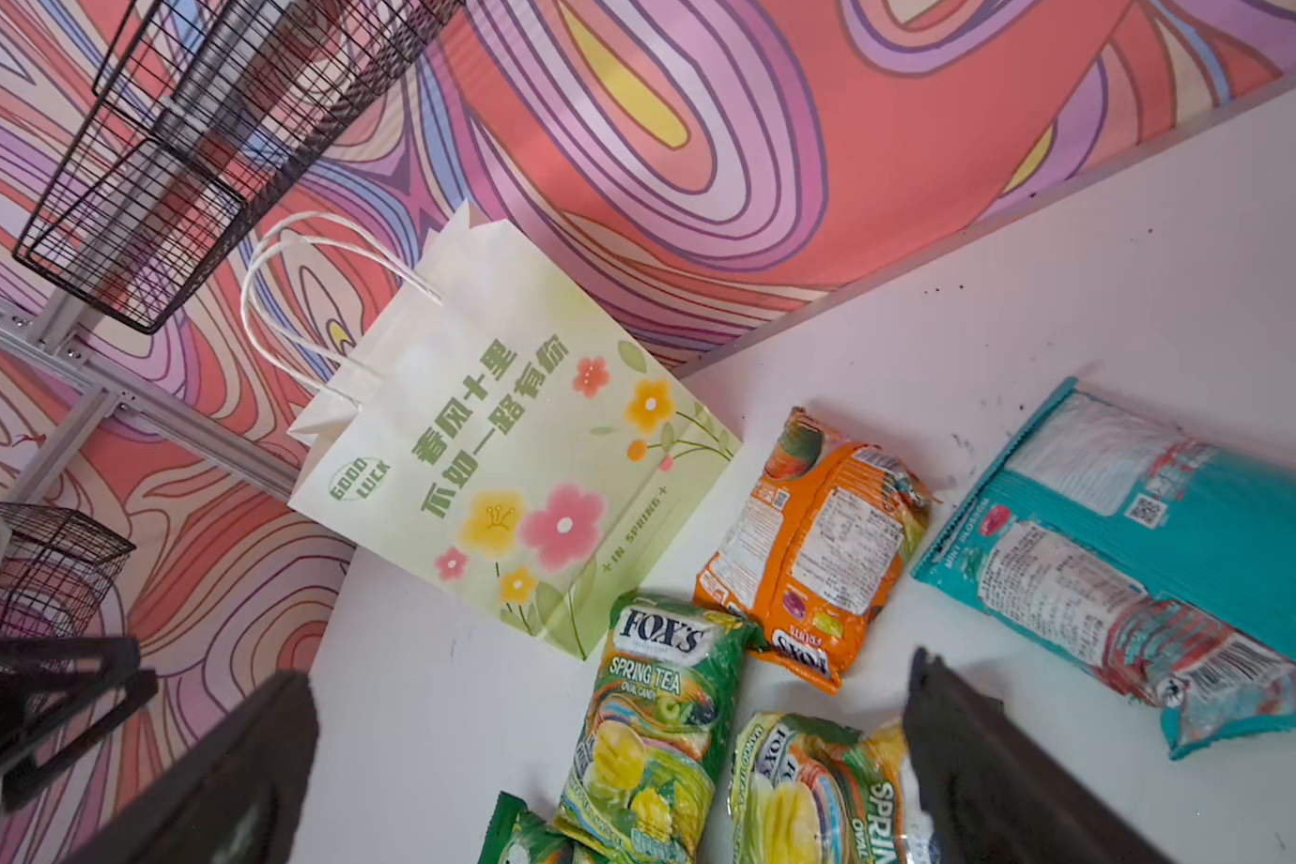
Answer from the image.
Please work out how wide the orange packet @ [820, 541] is. Answer in millimeters. Answer: 104
How far is the teal packet @ [1221, 580] from where the picture was taken in millimeters? Answer: 261
Report the point-to-point distance between the orange packet @ [820, 541] and the teal packet @ [1221, 580]. Answer in millimeters. Answer: 177
Let me know the depth of the green packet @ [651, 748]. Answer in millimeters. Answer: 385
